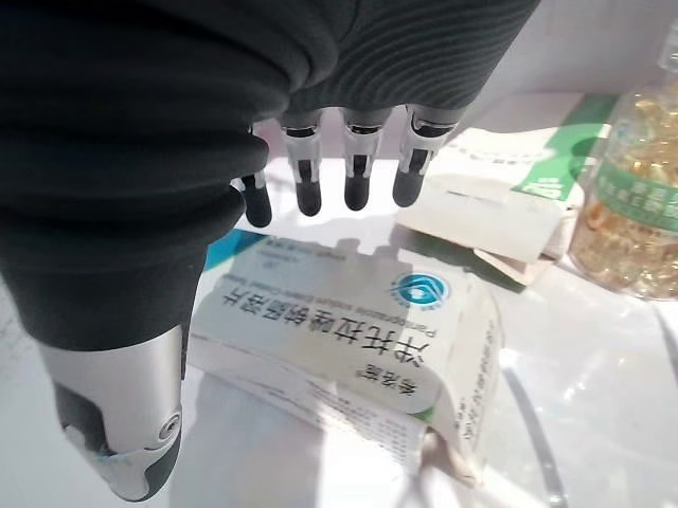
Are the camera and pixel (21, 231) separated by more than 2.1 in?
no
